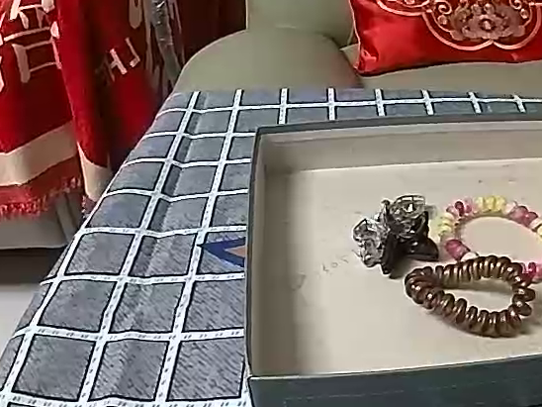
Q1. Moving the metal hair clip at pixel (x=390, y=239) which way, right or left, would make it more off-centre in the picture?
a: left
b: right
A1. b

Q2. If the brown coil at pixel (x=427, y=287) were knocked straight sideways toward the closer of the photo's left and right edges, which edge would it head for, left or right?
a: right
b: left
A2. a

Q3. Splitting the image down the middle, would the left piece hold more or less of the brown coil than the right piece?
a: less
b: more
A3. a

